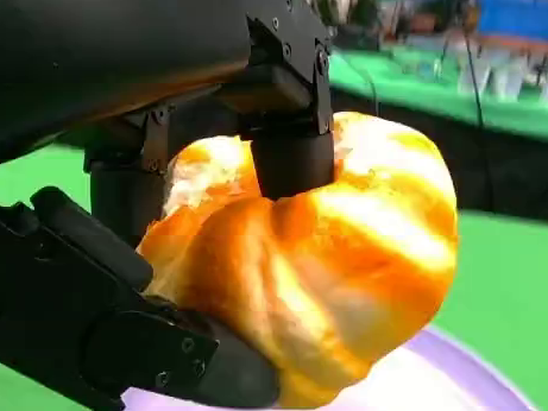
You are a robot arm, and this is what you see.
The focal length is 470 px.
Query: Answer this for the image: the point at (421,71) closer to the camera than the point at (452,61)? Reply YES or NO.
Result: YES
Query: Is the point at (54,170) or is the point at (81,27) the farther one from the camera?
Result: point at (54,170)
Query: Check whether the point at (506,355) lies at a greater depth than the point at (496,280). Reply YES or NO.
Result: NO
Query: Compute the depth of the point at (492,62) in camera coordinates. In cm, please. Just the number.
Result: 83.0
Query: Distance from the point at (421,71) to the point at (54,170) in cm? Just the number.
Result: 73.6
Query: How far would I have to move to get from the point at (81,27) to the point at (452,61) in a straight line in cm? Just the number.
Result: 119.5
